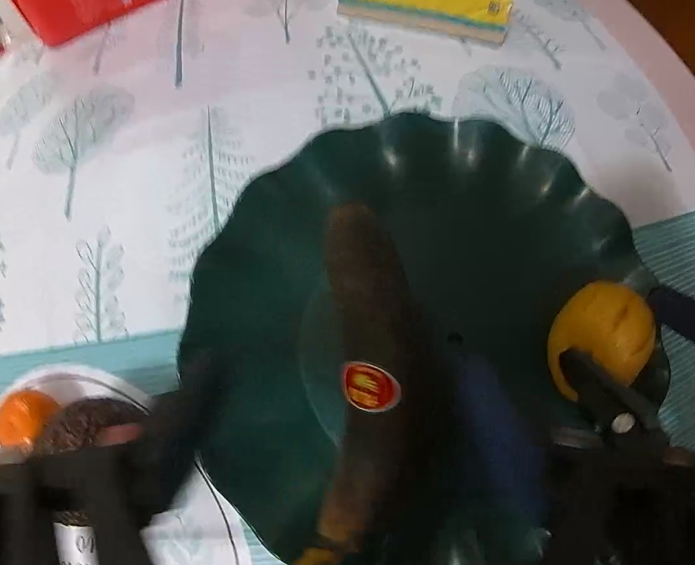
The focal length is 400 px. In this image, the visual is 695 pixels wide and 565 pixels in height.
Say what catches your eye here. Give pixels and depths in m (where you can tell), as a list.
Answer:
- dark overripe banana (370, 372)
- dark green wavy plate (506, 178): 0.199 m
- small white plate (112, 385): 0.180 m
- tangerine (21, 417): 0.140 m

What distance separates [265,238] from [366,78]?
13.9 cm

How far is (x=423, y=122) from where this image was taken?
197 millimetres

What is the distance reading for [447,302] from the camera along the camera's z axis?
0.611 feet

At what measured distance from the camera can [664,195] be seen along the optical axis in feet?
0.700

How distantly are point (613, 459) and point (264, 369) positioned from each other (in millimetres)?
144

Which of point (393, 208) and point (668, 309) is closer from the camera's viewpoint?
point (668, 309)

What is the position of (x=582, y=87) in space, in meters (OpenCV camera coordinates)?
(0.187, -0.149, 0.245)

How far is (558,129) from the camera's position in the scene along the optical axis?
23.0cm

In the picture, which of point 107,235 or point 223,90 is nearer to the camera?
point 107,235

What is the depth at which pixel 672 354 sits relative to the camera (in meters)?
0.179

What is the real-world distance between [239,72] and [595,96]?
0.899 feet

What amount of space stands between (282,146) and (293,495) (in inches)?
7.38

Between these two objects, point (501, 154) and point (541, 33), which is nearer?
point (501, 154)

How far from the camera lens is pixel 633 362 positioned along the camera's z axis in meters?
0.131

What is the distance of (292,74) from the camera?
0.246 meters

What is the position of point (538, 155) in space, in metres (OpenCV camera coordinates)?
(0.106, -0.068, 0.193)

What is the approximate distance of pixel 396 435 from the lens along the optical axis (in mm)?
133
